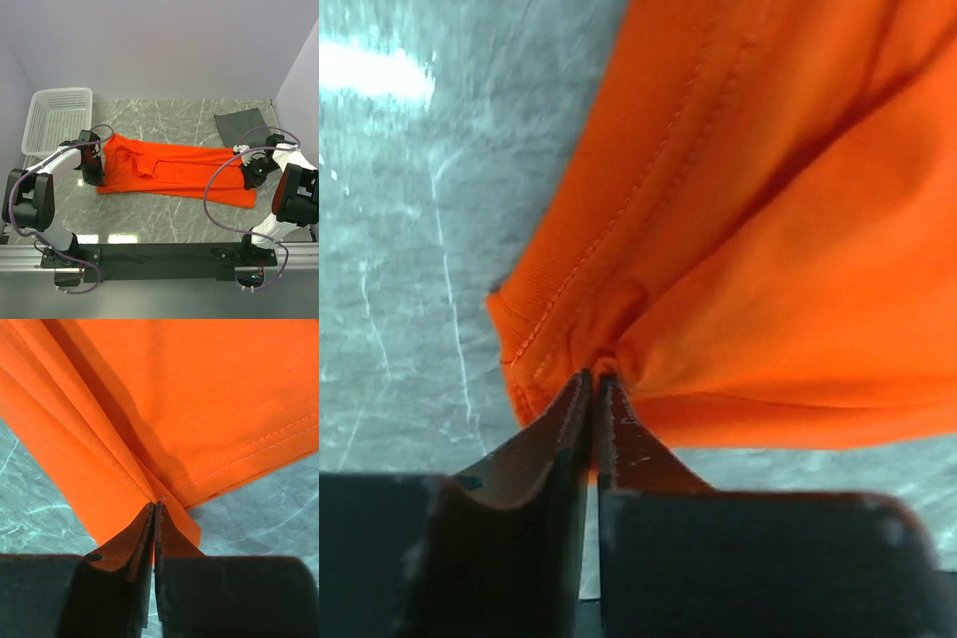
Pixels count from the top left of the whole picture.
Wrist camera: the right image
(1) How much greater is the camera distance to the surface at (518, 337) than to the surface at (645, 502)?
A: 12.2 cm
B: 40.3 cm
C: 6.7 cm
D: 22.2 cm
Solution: A
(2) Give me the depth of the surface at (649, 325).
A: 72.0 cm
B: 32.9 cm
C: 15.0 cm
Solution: C
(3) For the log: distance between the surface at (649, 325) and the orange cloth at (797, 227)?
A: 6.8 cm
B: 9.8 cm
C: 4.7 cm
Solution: C
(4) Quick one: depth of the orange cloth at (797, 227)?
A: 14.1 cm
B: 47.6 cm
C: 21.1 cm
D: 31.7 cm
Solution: A
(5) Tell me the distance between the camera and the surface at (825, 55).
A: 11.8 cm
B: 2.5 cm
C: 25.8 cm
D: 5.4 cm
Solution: A
